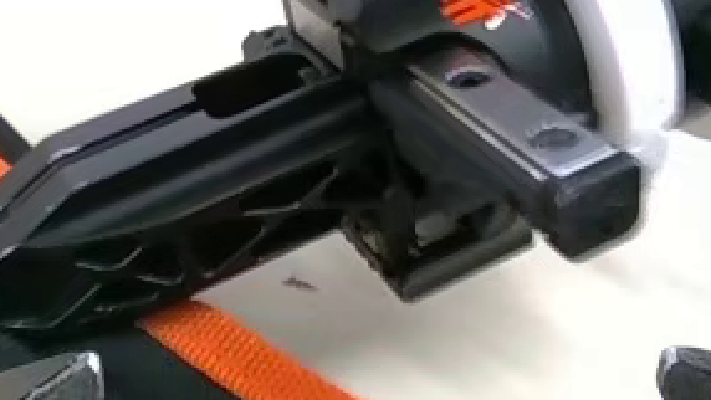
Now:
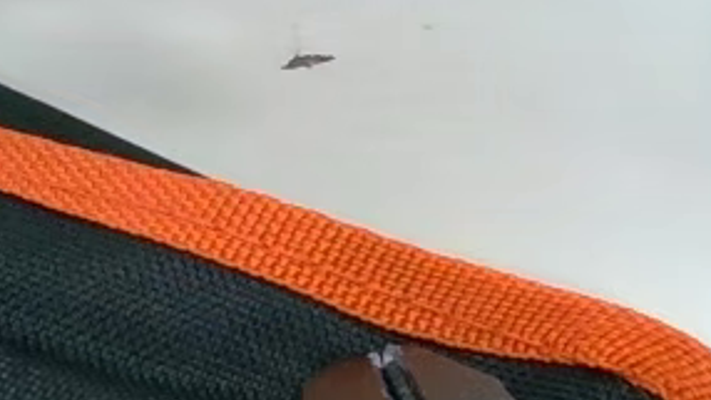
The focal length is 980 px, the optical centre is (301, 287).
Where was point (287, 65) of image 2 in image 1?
[281, 287]
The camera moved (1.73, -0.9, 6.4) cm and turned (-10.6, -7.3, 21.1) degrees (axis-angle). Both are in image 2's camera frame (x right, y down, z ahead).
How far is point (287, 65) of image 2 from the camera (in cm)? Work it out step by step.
Match in image 1: (281, 287)
Lens distortion: small
With the camera's turn undone = (281, 287) rotated by (10.6, 7.3, -21.1) degrees = (372, 91)
Parallax in x = 372 − 287 = 85 px
Pixels from centre = 372 − 301 = 71 px
Depth = (focal length × move right − pixels from centre × move ahead) / parallax = (980 × 1.73 − 71 × 6.4) / 85 = (1695.4 − 454.4) / 85 = 1241 / 85 = 14.6 cm
